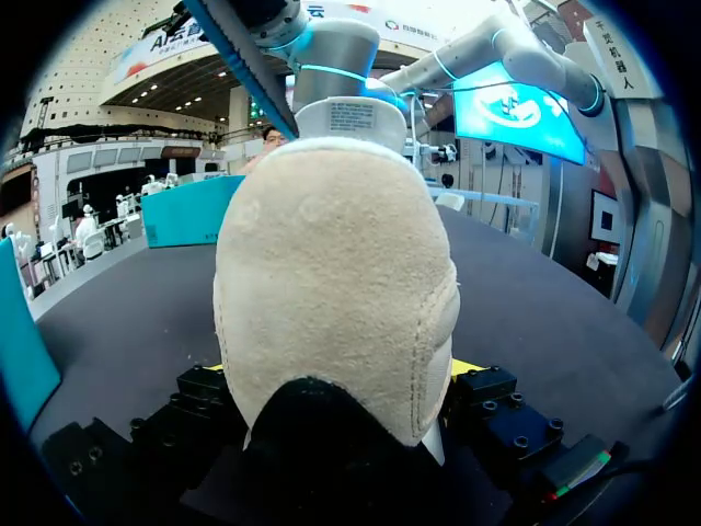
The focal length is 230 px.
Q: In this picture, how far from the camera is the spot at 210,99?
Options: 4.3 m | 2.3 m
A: 4.3 m
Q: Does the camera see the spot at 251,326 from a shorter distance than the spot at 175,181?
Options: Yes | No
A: Yes
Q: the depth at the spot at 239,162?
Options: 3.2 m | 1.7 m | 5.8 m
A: 5.8 m
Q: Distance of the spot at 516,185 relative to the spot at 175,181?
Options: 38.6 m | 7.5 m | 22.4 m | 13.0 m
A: 7.5 m
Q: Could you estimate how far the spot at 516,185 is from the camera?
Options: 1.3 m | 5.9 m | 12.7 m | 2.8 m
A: 2.8 m
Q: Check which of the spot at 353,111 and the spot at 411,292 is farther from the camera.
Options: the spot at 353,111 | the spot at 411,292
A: the spot at 353,111
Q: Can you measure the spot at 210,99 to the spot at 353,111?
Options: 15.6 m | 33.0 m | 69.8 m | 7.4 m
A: 7.4 m
